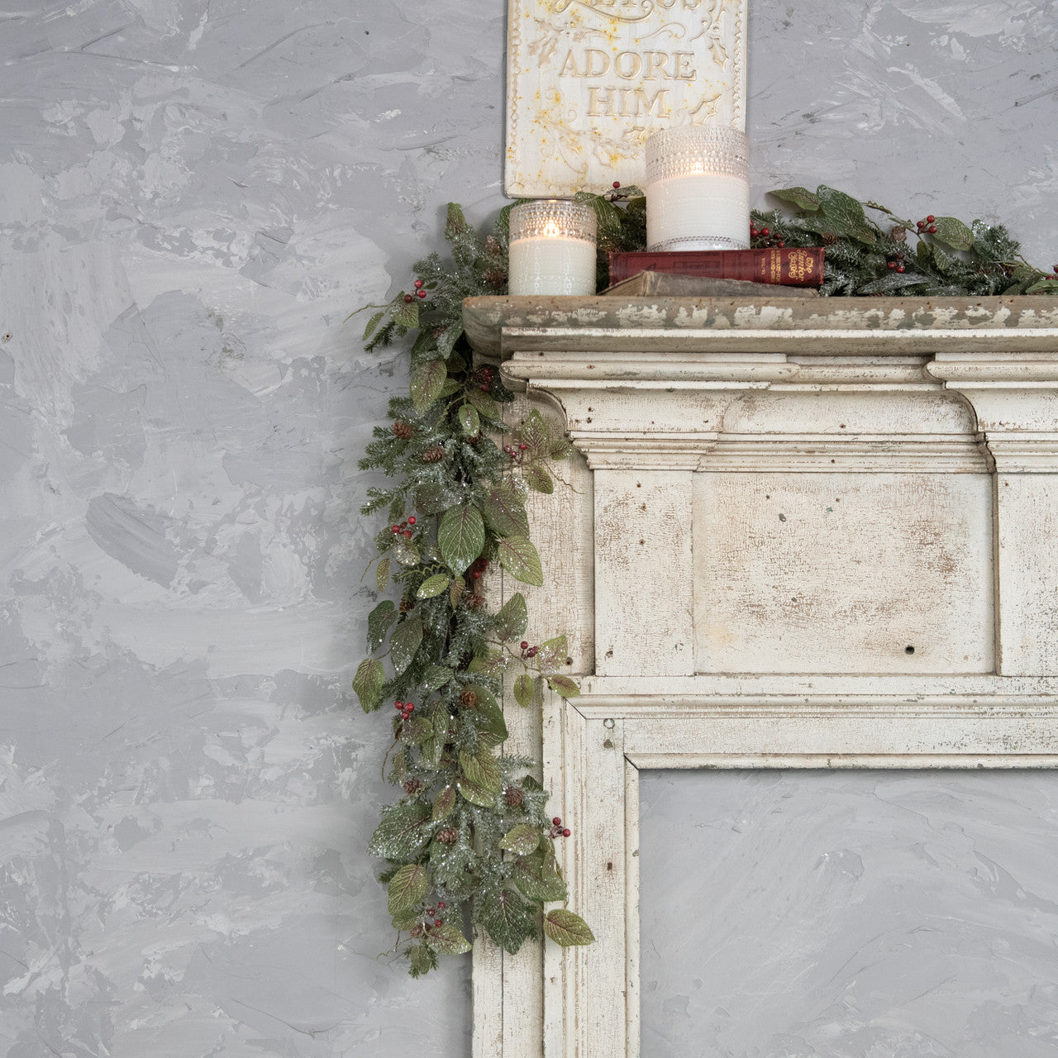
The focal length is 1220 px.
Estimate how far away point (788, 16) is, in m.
1.318
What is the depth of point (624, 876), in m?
1.259
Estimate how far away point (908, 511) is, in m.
1.284
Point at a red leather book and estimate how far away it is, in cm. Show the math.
Location: (726, 265)
Edges: (609, 261), (821, 265)
Size in pixels = √((821 − 609)² + (265 − 261)²) = 212 px
Actual size ≈ 20.4 cm
Distance from the camera = focal length × actual size / size in pixels = 1220 × 20.4 / 212 = 117.4 cm
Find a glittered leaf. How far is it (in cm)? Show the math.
Location: (460, 536)
Edges: (455, 573), (465, 507)
Size in pixels = √((465 − 455)² + (573 − 507)²) = 67 px
Actual size ≈ 6.4 cm
Distance from the camera = focal length × actual size / size in pixels = 1220 × 6.4 / 67 = 116.5 cm
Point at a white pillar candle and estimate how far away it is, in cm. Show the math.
Location: (698, 188)
Edges: (696, 249), (699, 125)
Size in pixels = √((699 − 696)² + (249 − 125)²) = 124 px
Actual size ≈ 12.1 cm
Distance from the camera = focal length × actual size / size in pixels = 1220 × 12.1 / 124 = 119.0 cm
